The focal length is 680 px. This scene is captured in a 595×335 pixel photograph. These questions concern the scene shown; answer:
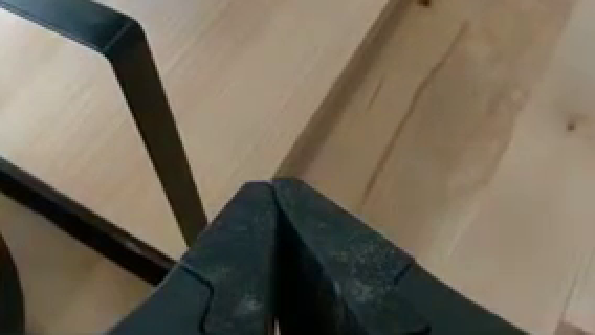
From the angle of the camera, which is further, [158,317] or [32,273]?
[32,273]

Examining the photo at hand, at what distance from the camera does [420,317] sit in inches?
2.64

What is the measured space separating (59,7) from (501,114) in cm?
25.0

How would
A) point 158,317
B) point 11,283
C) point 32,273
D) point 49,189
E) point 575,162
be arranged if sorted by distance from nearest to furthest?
1. point 158,317
2. point 11,283
3. point 49,189
4. point 32,273
5. point 575,162

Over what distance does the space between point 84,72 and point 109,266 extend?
90 millimetres

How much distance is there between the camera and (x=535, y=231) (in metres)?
0.31

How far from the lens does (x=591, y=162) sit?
0.33m

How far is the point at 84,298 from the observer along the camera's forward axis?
294mm

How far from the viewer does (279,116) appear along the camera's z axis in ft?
0.94

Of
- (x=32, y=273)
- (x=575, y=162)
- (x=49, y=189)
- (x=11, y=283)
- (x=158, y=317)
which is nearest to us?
(x=158, y=317)

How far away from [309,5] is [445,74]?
3.21 inches

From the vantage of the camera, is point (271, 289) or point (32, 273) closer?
point (271, 289)

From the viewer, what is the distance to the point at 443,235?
309 mm

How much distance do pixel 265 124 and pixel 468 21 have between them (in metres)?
0.15

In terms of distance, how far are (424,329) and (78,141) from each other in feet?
0.80

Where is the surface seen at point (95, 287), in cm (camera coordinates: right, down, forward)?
(-8.9, 5.3, 29.6)

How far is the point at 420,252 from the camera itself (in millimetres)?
305

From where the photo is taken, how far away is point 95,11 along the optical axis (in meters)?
0.14

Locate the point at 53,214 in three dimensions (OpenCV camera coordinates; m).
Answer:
(-0.115, 0.023, 0.311)

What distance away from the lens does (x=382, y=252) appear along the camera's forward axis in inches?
3.23

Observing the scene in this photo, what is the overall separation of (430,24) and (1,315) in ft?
0.85

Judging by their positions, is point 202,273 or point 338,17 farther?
point 338,17

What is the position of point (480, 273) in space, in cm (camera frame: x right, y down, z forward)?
(7.4, 4.3, 30.0)
